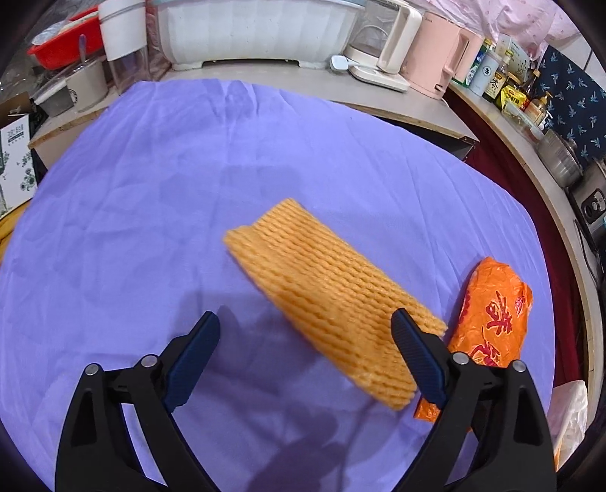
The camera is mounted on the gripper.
Does the photo show a purple cloth? Answer yes or no.
yes

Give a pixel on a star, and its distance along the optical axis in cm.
no star visible

